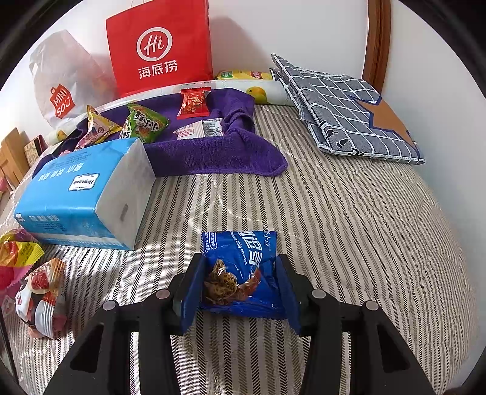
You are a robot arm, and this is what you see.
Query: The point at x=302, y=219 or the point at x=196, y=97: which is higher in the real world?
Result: The point at x=196, y=97
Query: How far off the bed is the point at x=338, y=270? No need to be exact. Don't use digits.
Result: Zero millimetres
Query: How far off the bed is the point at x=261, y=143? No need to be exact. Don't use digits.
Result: Twenty-six millimetres
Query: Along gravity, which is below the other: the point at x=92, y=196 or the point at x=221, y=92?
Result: The point at x=221, y=92
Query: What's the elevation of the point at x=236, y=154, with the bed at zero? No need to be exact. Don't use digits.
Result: Twenty-one millimetres
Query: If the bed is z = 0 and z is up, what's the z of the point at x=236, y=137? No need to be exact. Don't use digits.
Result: Thirty-six millimetres
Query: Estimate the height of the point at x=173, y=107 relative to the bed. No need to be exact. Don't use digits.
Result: Seventeen millimetres
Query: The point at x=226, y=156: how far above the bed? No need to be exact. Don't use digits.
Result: Nineteen millimetres
